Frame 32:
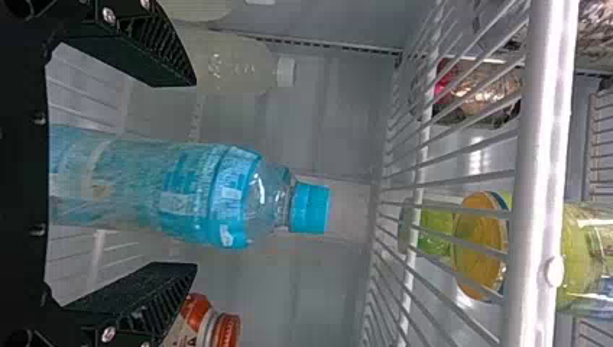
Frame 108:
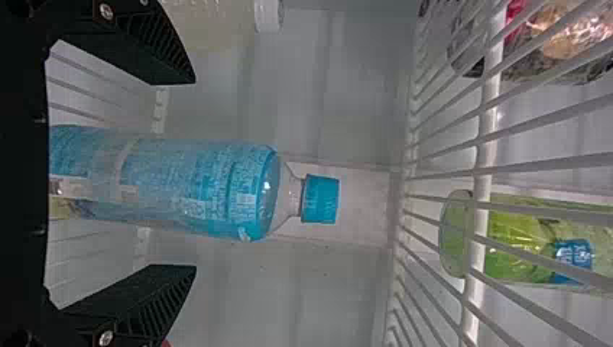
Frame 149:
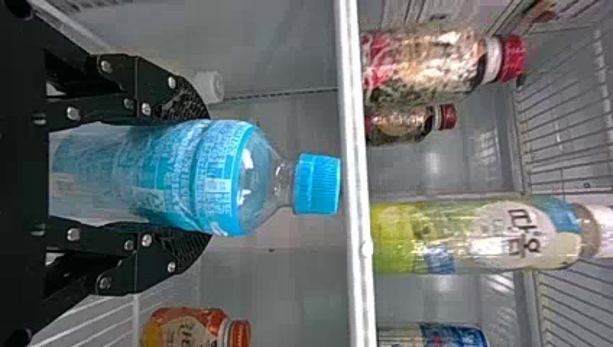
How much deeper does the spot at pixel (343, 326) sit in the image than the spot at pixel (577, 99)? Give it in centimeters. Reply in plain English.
By about 15.0 cm.

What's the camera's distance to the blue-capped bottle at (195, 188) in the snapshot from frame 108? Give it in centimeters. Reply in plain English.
It's roughly 18.0 cm from the lens.

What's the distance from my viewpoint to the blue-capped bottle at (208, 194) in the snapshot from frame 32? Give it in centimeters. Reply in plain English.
Looks like 16.9 cm.

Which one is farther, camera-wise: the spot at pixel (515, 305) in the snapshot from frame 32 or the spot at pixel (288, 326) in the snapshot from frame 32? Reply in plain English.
The spot at pixel (288, 326) in the snapshot from frame 32 lies farther out.

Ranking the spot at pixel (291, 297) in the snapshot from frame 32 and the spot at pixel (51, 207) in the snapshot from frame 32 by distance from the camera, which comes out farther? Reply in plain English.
It would be the spot at pixel (291, 297) in the snapshot from frame 32.

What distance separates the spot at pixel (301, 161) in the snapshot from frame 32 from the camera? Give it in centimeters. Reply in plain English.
About 46.9 cm.

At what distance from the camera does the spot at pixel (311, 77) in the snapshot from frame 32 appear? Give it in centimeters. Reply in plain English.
I'd estimate 47.2 cm.

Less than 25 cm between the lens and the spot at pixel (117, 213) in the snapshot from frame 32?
yep

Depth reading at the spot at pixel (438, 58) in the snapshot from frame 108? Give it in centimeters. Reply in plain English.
Estimated at 27.0 cm.

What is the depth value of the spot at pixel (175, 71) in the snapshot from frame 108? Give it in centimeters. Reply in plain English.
Close to 17.1 cm.

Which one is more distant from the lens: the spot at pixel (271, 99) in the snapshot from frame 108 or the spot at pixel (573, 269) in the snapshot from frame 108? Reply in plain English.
My answer is the spot at pixel (271, 99) in the snapshot from frame 108.

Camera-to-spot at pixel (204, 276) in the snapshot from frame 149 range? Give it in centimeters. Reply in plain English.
The camera is 56.4 cm from the spot at pixel (204, 276) in the snapshot from frame 149.

